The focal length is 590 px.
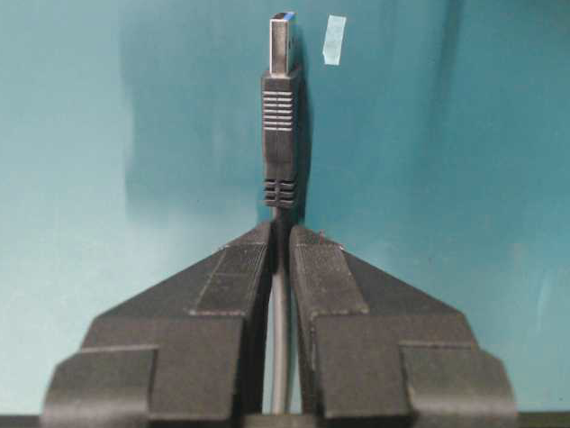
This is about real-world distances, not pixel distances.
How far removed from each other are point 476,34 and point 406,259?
62mm

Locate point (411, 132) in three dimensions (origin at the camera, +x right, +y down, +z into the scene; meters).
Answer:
(0.032, -0.021, 0.150)

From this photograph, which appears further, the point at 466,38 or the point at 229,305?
the point at 466,38

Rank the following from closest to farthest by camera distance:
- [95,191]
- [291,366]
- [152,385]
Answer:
[152,385] < [95,191] < [291,366]

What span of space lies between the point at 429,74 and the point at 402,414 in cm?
9.2

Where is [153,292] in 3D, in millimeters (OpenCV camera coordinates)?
(-23, 14, 102)

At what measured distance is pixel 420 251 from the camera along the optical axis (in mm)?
165

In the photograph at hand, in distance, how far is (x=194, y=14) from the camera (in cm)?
14.1

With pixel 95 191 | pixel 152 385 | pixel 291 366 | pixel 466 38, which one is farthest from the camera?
pixel 291 366

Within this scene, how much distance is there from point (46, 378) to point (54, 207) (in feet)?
0.207

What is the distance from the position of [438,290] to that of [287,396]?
0.059 m

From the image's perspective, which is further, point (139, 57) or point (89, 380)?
point (139, 57)

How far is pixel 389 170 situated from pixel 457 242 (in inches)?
1.15

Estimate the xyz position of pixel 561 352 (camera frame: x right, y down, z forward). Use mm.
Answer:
(83, 42, 176)

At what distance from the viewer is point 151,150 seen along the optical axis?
0.156m

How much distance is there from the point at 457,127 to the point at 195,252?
8.0 cm

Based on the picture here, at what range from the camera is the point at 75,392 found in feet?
0.255

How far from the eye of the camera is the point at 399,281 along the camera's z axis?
0.109m

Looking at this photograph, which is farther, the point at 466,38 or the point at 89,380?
the point at 466,38

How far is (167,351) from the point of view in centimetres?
8.1

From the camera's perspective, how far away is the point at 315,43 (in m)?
0.142

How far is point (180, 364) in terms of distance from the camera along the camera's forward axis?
0.261 feet

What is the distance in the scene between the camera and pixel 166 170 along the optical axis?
15.9 centimetres
